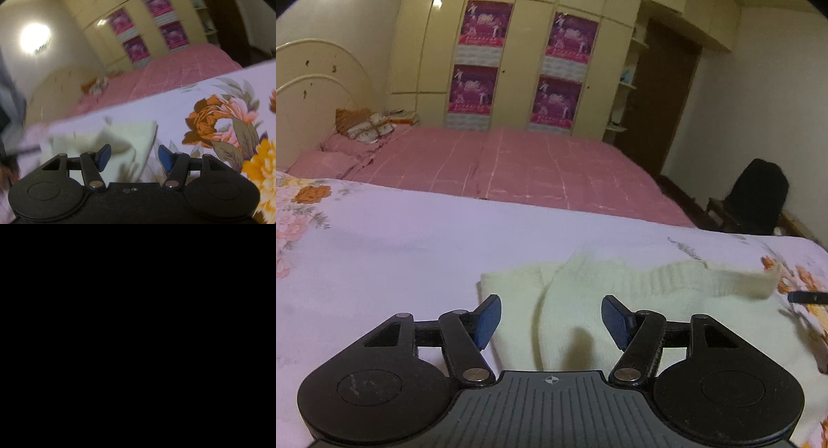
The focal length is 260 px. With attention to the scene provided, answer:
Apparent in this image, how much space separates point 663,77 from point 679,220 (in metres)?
2.516

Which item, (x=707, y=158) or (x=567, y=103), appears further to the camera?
(x=707, y=158)

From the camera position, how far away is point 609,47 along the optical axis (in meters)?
1.856

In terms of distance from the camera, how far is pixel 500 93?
6.495ft

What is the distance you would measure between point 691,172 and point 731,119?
3.076ft

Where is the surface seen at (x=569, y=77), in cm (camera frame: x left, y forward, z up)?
(-14.0, 200.4, 147.7)

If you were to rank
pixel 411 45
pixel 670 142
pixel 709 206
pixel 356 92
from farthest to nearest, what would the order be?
1. pixel 670 142
2. pixel 709 206
3. pixel 411 45
4. pixel 356 92

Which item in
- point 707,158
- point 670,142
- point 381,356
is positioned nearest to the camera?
point 381,356

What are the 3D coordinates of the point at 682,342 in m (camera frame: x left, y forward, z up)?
(-0.049, 0.085, -0.039)

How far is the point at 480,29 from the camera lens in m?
1.570

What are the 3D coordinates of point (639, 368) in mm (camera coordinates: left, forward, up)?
(-24, 64, -36)

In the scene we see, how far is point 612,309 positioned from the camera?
0.121 meters

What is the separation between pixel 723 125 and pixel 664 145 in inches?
36.49

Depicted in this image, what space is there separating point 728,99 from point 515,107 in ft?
7.966

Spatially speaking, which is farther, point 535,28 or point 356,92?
point 535,28

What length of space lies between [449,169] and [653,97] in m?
2.742

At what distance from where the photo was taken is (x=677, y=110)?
282.4 cm

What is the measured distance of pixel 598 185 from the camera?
1153 mm

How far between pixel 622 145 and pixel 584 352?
320.6 centimetres

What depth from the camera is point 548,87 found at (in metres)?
2.032

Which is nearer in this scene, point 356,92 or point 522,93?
point 356,92

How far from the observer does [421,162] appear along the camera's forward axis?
1.067 meters

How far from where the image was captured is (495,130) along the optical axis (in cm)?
160.5
